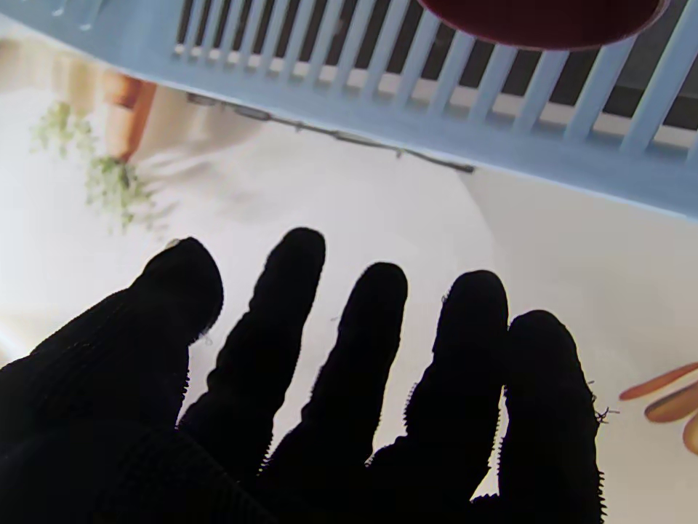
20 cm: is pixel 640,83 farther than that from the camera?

yep

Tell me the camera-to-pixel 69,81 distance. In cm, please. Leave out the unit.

58.9

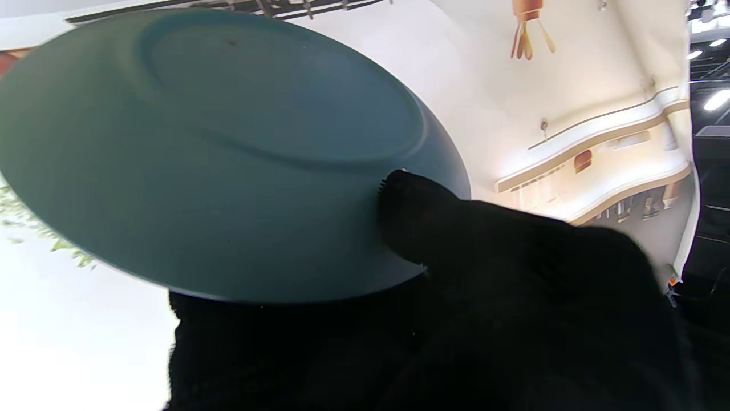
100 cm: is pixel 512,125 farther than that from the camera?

nope

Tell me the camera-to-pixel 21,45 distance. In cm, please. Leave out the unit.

30.3

